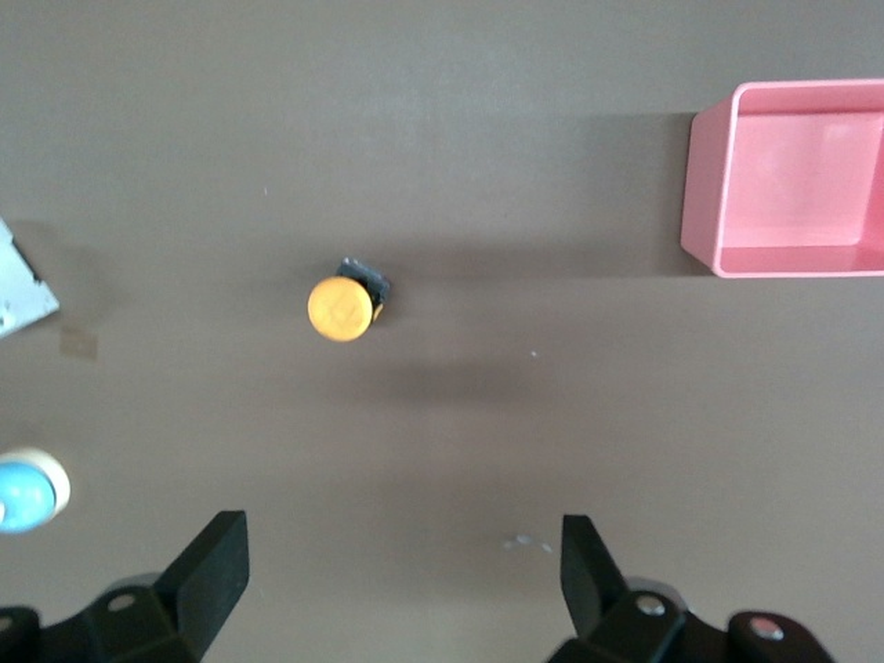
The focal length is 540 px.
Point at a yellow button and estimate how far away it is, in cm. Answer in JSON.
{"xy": [339, 307], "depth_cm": 31.9}
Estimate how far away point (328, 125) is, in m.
0.36
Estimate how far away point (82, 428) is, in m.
0.43
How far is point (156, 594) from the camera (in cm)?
10.9
